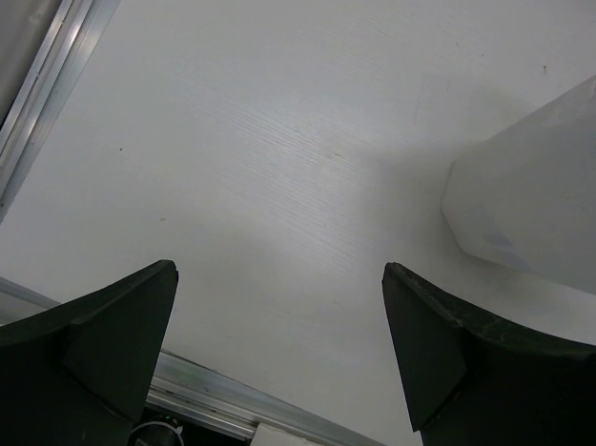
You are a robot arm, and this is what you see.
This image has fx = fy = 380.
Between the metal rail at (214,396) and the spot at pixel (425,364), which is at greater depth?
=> the metal rail at (214,396)
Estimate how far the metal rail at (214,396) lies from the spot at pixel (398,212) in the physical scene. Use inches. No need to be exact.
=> 12in
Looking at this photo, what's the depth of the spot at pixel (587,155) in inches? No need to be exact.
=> 10in
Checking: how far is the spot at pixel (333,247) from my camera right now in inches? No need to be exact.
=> 18in
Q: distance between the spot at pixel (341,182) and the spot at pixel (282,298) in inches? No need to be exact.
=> 6in
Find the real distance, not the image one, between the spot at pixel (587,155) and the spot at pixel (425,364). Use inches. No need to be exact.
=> 9in
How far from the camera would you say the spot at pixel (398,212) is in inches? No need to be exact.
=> 18in
